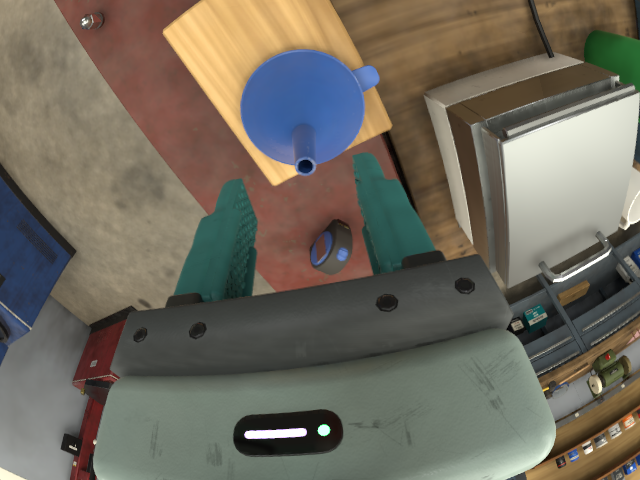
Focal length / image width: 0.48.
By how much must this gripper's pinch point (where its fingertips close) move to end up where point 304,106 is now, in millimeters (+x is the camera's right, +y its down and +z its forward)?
(-2, -73, 58)

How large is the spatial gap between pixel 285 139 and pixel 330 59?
86 mm

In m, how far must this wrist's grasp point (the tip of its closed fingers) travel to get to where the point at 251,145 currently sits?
0.162

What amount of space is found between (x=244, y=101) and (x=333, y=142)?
8.9 cm

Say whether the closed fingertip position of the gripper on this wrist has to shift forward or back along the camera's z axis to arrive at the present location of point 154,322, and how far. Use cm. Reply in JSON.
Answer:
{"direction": "back", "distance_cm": 8.3}

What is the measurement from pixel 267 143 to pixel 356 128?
0.083m

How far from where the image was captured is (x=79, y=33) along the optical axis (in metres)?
0.240

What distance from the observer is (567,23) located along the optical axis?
0.957 feet

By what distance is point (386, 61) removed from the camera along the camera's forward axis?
0.361 meters

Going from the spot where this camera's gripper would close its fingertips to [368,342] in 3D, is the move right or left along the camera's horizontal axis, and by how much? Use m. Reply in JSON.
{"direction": "right", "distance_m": 0.018}

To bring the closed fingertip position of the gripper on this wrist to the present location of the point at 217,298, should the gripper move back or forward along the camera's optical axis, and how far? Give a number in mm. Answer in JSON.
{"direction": "back", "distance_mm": 63}

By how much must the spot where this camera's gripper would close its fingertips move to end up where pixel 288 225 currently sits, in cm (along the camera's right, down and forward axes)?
(-3.9, 0.3, 31.4)

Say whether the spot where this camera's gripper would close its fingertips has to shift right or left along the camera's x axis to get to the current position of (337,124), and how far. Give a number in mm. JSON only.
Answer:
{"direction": "right", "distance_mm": 23}

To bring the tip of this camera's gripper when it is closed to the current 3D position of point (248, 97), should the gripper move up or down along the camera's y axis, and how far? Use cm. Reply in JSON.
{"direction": "up", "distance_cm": 9.9}

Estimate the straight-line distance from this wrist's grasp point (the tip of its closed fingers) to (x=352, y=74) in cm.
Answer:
15.4

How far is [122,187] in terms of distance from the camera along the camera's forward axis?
4.546 ft

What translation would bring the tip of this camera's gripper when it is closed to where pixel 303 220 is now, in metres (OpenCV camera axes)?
(-0.016, -0.004, 0.310)

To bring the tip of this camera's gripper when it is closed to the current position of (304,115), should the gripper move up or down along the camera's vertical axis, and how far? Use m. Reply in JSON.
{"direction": "up", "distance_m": 0.064}

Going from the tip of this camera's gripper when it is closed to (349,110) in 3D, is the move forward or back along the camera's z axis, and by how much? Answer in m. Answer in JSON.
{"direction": "forward", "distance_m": 0.090}

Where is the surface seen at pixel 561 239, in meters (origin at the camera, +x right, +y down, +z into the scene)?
(0.337, -0.001, 0.333)
